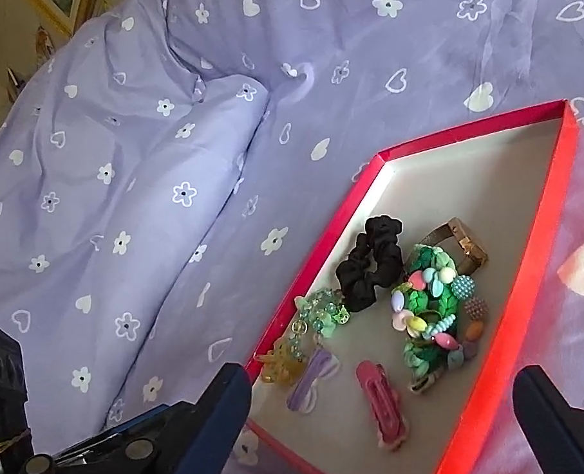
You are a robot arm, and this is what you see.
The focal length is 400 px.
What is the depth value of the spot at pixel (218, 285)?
It's about 53.9 cm away.

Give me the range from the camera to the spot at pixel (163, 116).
Roughly 91.9 cm.

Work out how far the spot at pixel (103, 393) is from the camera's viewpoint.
Looks like 57.8 cm.

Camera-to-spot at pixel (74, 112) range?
It's 80.0 cm away.

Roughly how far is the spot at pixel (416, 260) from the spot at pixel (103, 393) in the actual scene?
Just about 58.0 cm.

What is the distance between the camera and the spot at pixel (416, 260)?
Looks like 23.7 cm.

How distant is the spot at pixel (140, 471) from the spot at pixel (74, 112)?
About 94.1 cm, straight-line.

